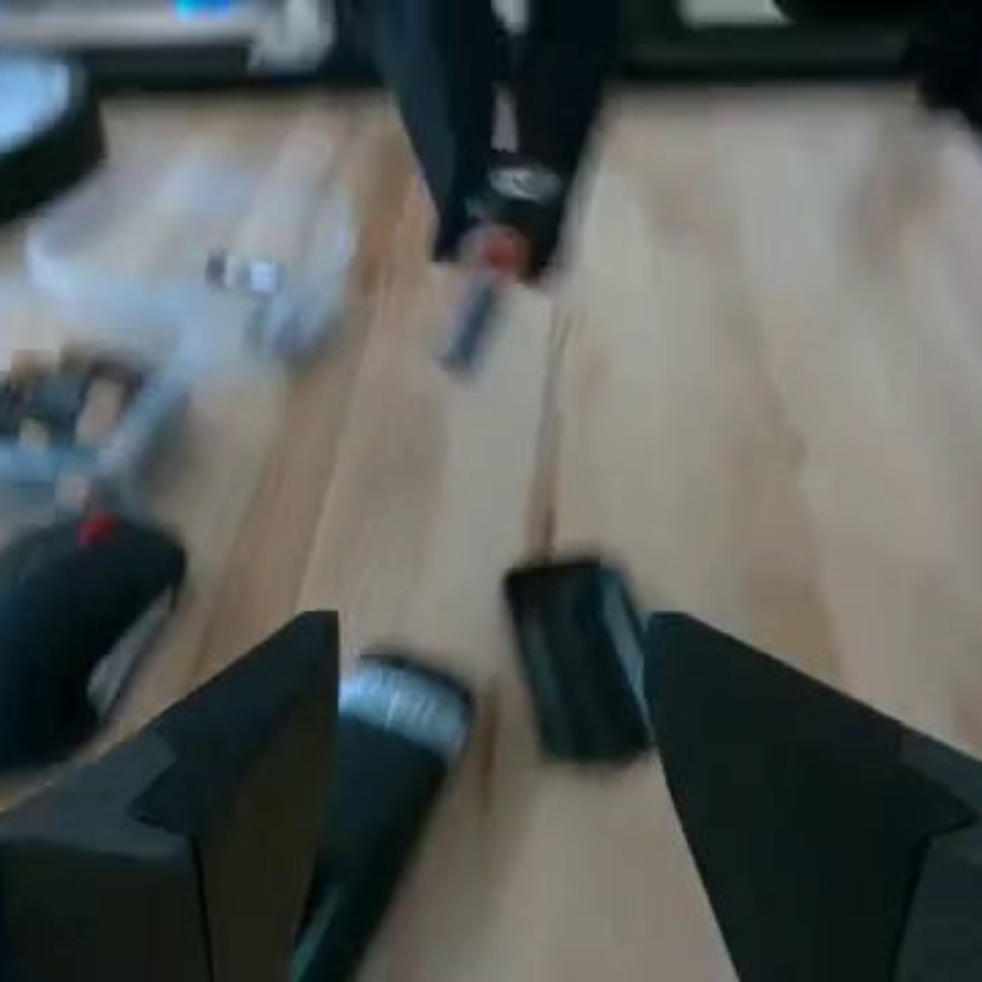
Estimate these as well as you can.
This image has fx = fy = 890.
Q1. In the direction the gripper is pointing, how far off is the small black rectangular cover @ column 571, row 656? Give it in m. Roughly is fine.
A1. Roughly 0.15 m.

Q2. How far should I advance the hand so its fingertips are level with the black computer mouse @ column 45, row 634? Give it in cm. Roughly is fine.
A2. Roughly 14 cm.

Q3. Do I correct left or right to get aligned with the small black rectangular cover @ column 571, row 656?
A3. Right.

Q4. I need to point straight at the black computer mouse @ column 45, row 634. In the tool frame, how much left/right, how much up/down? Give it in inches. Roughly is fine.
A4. Left 5 in, down 3 in.

